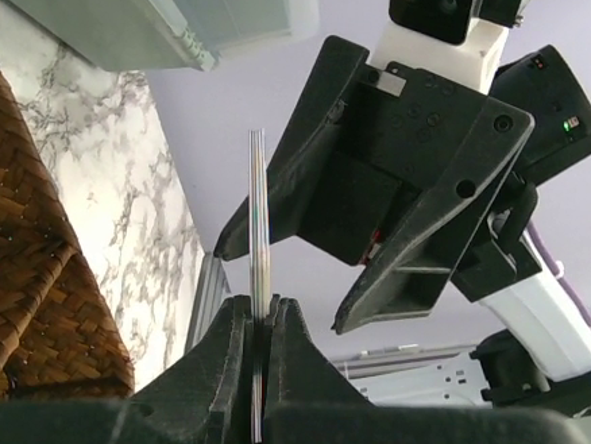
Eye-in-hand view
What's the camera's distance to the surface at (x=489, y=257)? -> The surface at (x=489, y=257) sits 34.1 centimetres from the camera.
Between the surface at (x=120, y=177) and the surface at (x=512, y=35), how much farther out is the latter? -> Along the optical axis, the surface at (x=512, y=35) is offset behind the surface at (x=120, y=177) by 12.3 centimetres.
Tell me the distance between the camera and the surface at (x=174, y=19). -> From where the picture was taken, the surface at (x=174, y=19) is about 37.8 centimetres away.
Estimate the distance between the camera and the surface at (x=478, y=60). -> The surface at (x=478, y=60) appears at a camera distance of 25.2 centimetres.
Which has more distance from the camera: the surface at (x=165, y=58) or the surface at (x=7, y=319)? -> Between the surface at (x=165, y=58) and the surface at (x=7, y=319), the one that lies farther from the camera is the surface at (x=165, y=58).
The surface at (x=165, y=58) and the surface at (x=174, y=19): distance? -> From the surface at (x=165, y=58) to the surface at (x=174, y=19) it is 8.7 centimetres.
